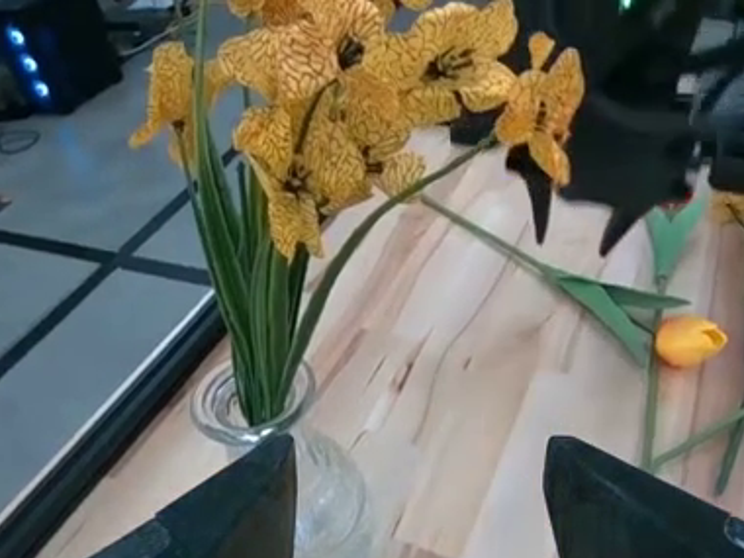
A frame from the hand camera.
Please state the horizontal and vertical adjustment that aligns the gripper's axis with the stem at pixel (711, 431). right: 19.3 centimeters; down: 11.0 centimeters
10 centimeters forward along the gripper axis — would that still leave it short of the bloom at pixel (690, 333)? yep
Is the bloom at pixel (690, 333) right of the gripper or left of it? right
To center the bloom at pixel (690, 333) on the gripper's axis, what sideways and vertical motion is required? right: 19.1 centimeters; down: 6.3 centimeters
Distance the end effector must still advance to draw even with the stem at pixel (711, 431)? 23.6 centimeters
